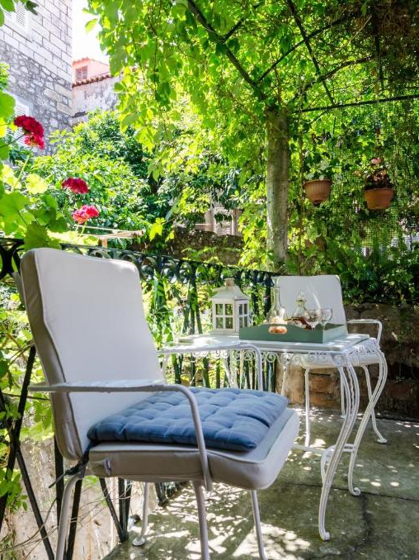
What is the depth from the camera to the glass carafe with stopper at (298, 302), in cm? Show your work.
Edge pixels: (301, 290), (300, 317)
Physical size parallel to the image plane ~ 14.3 cm
Size in the image = sqrt((301 - 300)**2 + (317 - 290)**2) = 27 px
Focal length ~ 450 px
Depth = focal length * physical size / size in the image = 450 * 14.3 / 27 = 238.3 cm
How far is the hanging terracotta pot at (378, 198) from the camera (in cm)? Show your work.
Edge pixels: (363, 195), (394, 195)
Physical size parallel to the image plane ~ 28.6 cm
Size in the image = 394 - 363 = 31 px
Depth = focal length * physical size / size in the image = 450 * 28.6 / 31 = 415.2 cm
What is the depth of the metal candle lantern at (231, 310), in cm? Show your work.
Edge pixels: (231, 278), (231, 334)
Physical size parallel to the image plane ~ 32.0 cm
Size in the image = 334 - 278 = 56 px
Depth = focal length * physical size / size in the image = 450 * 32.0 / 56 = 257.1 cm
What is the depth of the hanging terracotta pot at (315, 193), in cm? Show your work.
Edge pixels: (303, 189), (331, 189)
Physical size parallel to the image plane ~ 27.0 cm
Size in the image = 331 - 303 = 28 px
Depth = focal length * physical size / size in the image = 450 * 27.0 / 28 = 433.9 cm
